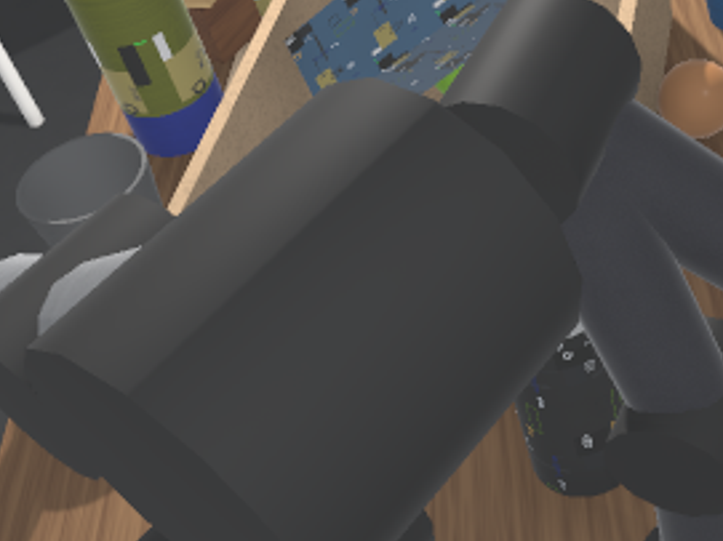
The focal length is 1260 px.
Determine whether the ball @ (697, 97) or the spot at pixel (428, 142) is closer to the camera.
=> The spot at pixel (428, 142).
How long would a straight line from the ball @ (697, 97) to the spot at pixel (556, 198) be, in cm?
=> 45.8cm.
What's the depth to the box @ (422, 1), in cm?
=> 80.0cm.
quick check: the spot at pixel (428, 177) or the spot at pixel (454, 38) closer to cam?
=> The spot at pixel (428, 177).
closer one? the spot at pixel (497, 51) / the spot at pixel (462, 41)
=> The spot at pixel (497, 51).
